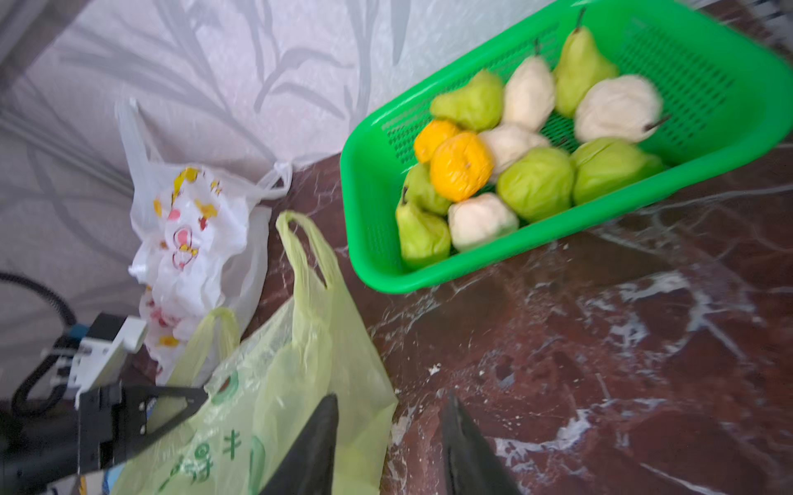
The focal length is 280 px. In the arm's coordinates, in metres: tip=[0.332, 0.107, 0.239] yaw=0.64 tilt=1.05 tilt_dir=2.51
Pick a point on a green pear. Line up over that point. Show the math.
Green pear: pixel (472, 105)
Where the gripper would land: (494, 415)
Gap right in the picture ≈ 0.039 m, ignoring height (the point only appears left of the landing spot because of the viewpoint)
Gap up in the picture ≈ 0.307 m
Picture right, in the arm's axes = (cos(yaw), sin(yaw)) = (cos(0.64), sin(0.64)) = (0.802, 0.597)
Picture up, in the arm's axes = (-sin(yaw), cos(yaw)) = (-0.597, 0.802)
Move = gap right × picture right + gap up × picture up = 0.039 × (0.802, 0.597) + 0.307 × (-0.597, 0.802) = (-0.152, 0.269) m
Target = tip + move = (0.332, 0.107) + (-0.152, 0.269) = (0.180, 0.376) m
Length of the move = √((-0.152)² + 0.269²) = 0.309 m
Lined up to begin with (within 0.02 m)? 0.309 ≥ 0.02, so no
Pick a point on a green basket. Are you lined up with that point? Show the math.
Green basket: pixel (700, 138)
Where the gripper would land: (494, 415)
Gap right in the picture ≈ 0.215 m
Gap up in the picture ≈ 0.199 m
Picture right, in the arm's axes = (cos(yaw), sin(yaw)) = (cos(0.64), sin(0.64)) = (0.802, 0.597)
Picture up, in the arm's axes = (-sin(yaw), cos(yaw)) = (-0.597, 0.802)
Move = gap right × picture right + gap up × picture up = 0.215 × (0.802, 0.597) + 0.199 × (-0.597, 0.802) = (0.054, 0.288) m
Target = tip + move = (0.332, 0.107) + (0.054, 0.288) = (0.386, 0.395) m
Length of the move = √(0.054² + 0.288²) = 0.293 m
Lined up (within 0.02 m)? 0.293 ≥ 0.02, so no
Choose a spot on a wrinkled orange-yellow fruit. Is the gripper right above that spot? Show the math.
Wrinkled orange-yellow fruit: pixel (461, 166)
Where the gripper would land: (494, 415)
Gap right in the picture ≈ 0.017 m, ignoring height (the point only appears left of the landing spot because of the viewpoint)
Gap up in the picture ≈ 0.217 m
Picture right, in the arm's axes = (cos(yaw), sin(yaw)) = (cos(0.64), sin(0.64)) = (0.802, 0.597)
Picture up, in the arm's axes = (-sin(yaw), cos(yaw)) = (-0.597, 0.802)
Move = gap right × picture right + gap up × picture up = 0.017 × (0.802, 0.597) + 0.217 × (-0.597, 0.802) = (-0.116, 0.184) m
Target = tip + move = (0.332, 0.107) + (-0.116, 0.184) = (0.216, 0.291) m
Length of the move = √((-0.116)² + 0.184²) = 0.218 m
Lined up (within 0.02 m)? 0.218 ≥ 0.02, so no
